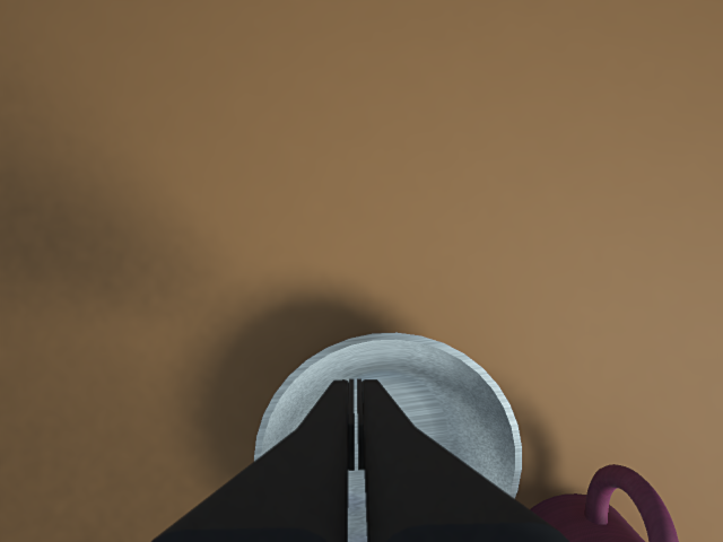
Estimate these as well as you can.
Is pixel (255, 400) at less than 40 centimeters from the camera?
Yes

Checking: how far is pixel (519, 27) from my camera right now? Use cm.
Approx. 21.0 centimeters

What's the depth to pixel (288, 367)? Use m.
Approx. 0.226 meters

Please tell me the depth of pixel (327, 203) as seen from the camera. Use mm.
Approx. 217 millimeters

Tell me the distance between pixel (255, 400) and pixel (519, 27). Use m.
Approx. 0.223 meters

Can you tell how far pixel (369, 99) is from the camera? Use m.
Approx. 0.213 meters

